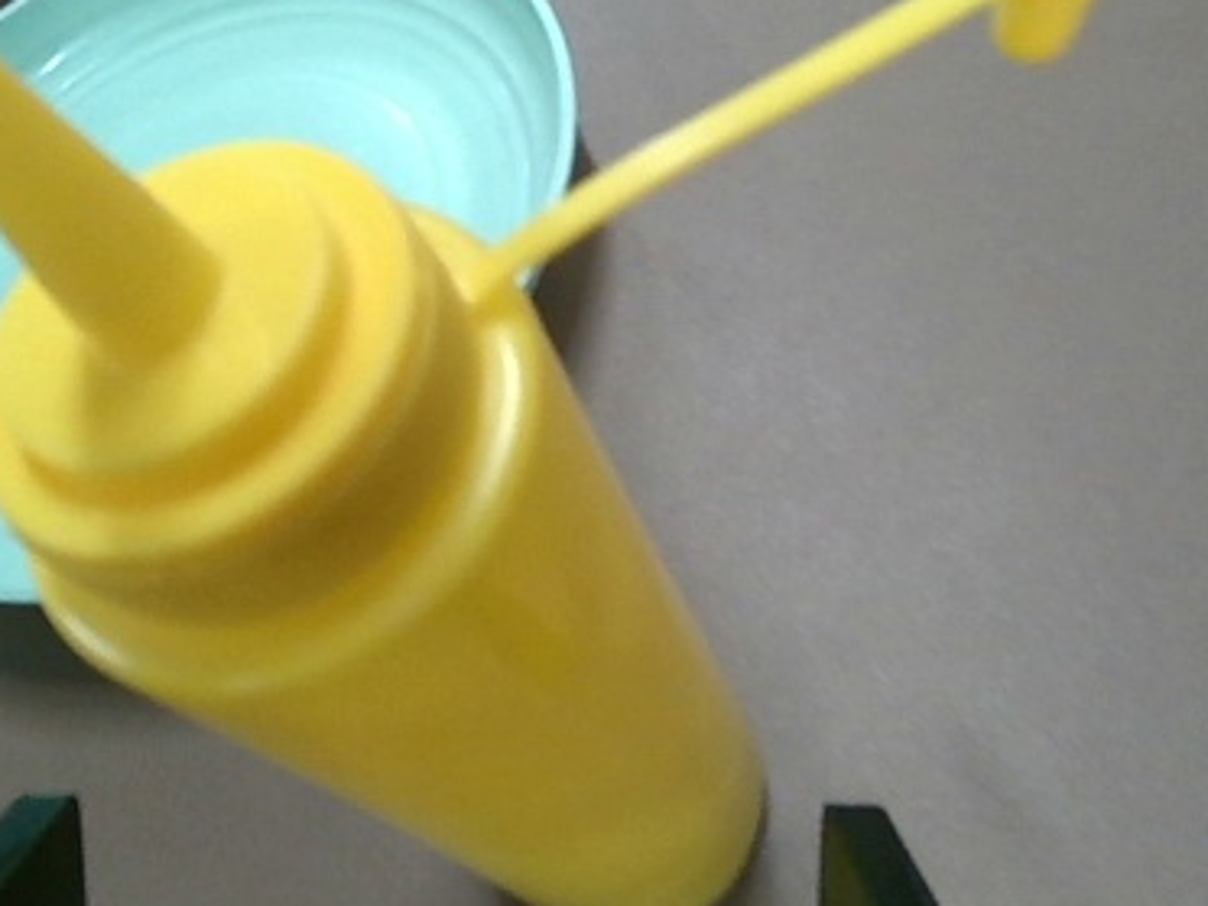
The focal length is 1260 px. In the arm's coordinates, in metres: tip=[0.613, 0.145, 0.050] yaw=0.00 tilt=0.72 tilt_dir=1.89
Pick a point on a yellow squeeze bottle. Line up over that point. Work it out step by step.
Yellow squeeze bottle: at (290, 459)
Going straight down, the gripper lands at: (464, 833)
Error right in the picture ≈ 0.020 m (as if seen from straight overhead; perspective puts the point's pixel left of the landing spot)
Error up in the picture ≈ 0.003 m
Picture right, in the arm's axes = (cos(yaw), sin(yaw)) = (cos(0.00), sin(0.00)) = (1.000, 0.000)
Picture up, in the arm's axes = (-sin(yaw), cos(yaw)) = (0.000, 1.000)
Move = error right × picture right + error up × picture up = 0.020 × (1.000, 0.000) + 0.003 × (0.000, 1.000) = (0.020, 0.003) m
New position = tip + move = (0.613, 0.145) + (0.020, 0.003) = (0.633, 0.148) m
Length of the move = √(0.020² + 0.003²) = 0.02022 m
Already lined up (within 0.02 m)? 0.02022 ≥ 0.02, so no
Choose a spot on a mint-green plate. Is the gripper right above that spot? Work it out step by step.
Mint-green plate: at (368, 30)
Going straight down, the gripper lands at: (464, 833)
Error right in the picture ≈ -0.047 m
Error up in the picture ≈ 0.212 m
Picture right, in the arm's axes = (cos(yaw), sin(yaw)) = (cos(0.00), sin(0.00)) = (1.000, 0.000)
Picture up, in the arm's axes = (-sin(yaw), cos(yaw)) = (0.000, 1.000)
Move = error right × picture right + error up × picture up = -0.047 × (1.000, 0.000) + 0.212 × (0.000, 1.000) = (-0.047, 0.212) m
New position = tip + move = (0.613, 0.145) + (-0.047, 0.212) = (0.566, 0.357) m
Length of the move = √((-0.047)² + 0.212²) = 0.217 m
Lined up (within 0.02 m)? 0.217 ≥ 0.02, so no
